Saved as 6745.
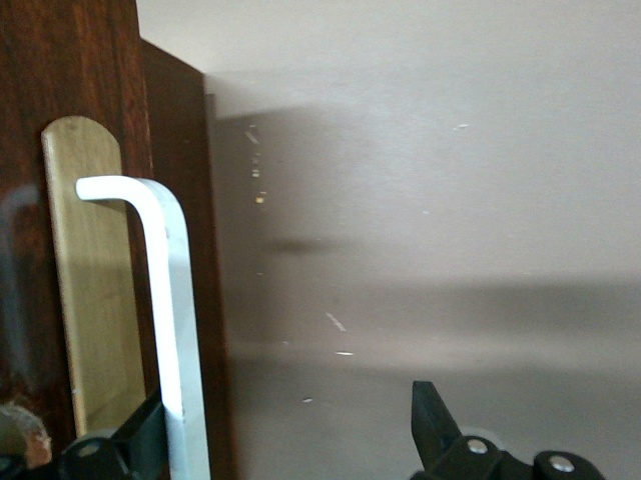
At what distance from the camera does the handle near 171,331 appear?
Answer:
The depth is 123 mm.
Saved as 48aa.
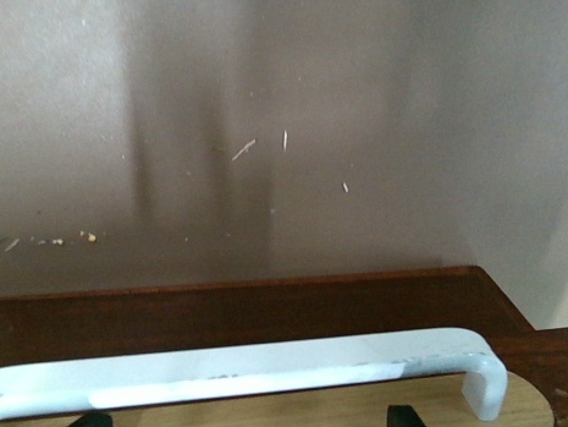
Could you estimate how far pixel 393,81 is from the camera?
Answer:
About 253 mm.
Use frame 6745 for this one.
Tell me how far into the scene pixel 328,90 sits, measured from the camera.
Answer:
Pixel 328,90 sits about 254 mm away.
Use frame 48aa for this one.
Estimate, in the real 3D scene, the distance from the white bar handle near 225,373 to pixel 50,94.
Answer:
About 169 mm.
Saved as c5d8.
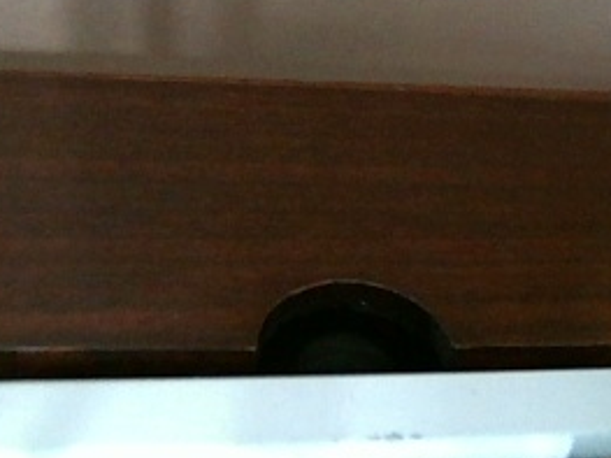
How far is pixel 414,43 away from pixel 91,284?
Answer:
My estimate is 128 mm.
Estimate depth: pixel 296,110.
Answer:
About 249 mm.
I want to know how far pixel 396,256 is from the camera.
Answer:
I'd estimate 204 mm.
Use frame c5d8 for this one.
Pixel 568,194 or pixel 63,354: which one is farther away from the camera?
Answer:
Pixel 568,194, it's more distant.
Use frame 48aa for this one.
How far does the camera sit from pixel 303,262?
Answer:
It's about 299 mm away.
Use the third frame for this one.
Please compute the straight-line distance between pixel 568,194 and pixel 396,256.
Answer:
Somewhere around 56 mm.
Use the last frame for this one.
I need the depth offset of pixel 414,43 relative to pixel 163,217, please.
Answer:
It's 59 mm deeper.
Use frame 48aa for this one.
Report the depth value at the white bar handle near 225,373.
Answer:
About 139 mm.
